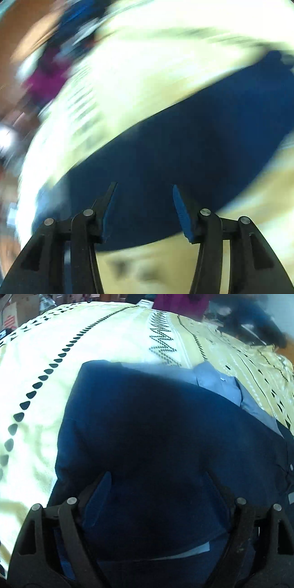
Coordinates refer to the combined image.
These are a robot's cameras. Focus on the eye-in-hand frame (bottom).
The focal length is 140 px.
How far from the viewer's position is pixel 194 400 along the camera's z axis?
0.635ft

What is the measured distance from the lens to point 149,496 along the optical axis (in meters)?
0.128

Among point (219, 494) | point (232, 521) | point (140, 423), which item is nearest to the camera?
point (232, 521)

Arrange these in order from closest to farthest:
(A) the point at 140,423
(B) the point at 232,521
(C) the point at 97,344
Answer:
(B) the point at 232,521
(A) the point at 140,423
(C) the point at 97,344

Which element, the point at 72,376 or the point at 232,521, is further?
the point at 72,376

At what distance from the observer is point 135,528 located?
0.367 feet

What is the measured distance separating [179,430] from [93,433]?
10.1cm

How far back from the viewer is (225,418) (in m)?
0.192

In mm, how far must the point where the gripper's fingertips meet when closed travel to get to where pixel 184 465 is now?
36

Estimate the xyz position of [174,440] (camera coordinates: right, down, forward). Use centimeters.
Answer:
(3.3, -0.1, 16.0)

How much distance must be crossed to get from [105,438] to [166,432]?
0.232 ft

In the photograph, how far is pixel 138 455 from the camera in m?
0.145

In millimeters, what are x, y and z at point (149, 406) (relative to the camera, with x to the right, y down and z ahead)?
(2, -44, 173)

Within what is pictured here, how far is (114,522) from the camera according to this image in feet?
0.363

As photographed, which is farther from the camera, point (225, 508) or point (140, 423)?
point (140, 423)

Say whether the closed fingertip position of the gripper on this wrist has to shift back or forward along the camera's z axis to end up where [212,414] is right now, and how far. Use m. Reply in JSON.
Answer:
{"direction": "forward", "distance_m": 0.058}

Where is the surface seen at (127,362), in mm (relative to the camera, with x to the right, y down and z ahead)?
(-39, -152, 236)

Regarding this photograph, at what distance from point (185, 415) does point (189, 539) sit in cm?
15.3

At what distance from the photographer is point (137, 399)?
175mm

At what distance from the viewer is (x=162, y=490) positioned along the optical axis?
0.431ft

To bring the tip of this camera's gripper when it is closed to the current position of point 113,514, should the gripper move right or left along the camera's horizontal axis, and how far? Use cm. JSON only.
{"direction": "left", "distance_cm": 4.1}

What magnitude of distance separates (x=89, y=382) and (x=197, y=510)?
0.688ft

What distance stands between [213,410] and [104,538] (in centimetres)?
21.8

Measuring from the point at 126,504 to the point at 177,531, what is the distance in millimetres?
58

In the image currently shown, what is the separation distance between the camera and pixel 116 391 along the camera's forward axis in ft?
0.576

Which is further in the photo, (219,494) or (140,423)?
(140,423)

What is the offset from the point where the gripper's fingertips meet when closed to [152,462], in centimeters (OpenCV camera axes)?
(-0.3, -0.9, 1.3)
